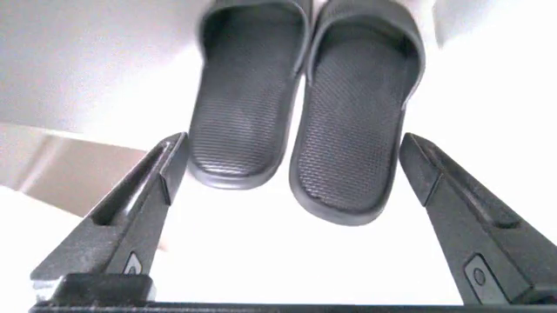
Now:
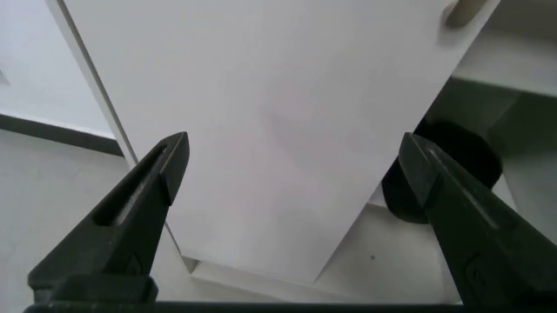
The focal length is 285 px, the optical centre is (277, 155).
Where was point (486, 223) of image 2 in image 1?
on the gripper
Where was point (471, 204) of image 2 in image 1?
on the gripper
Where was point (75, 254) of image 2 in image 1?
on the gripper
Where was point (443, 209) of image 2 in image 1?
on the gripper
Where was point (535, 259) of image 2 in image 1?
on the gripper
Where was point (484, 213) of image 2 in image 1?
on the gripper
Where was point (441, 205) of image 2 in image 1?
on the gripper
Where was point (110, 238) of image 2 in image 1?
on the gripper
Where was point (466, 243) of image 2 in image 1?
on the gripper
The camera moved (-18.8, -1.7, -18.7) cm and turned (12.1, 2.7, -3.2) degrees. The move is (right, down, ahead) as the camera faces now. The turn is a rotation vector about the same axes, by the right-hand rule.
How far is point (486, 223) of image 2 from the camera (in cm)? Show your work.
Same point in image 1: it moves with the camera, so can't triangulate
Estimated depth: about 7.6 cm
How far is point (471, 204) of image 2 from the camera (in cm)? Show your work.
Same point in image 1: it moves with the camera, so can't triangulate
Estimated depth: about 8.2 cm
